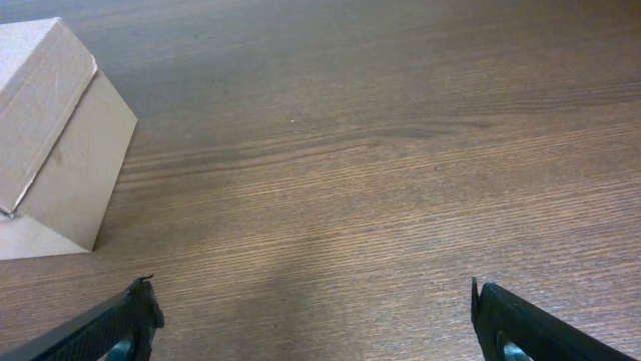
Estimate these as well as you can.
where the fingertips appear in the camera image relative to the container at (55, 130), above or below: below
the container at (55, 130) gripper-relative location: 170 millimetres to the left, 13 millimetres up and 129 millimetres forward
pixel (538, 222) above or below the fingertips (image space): above
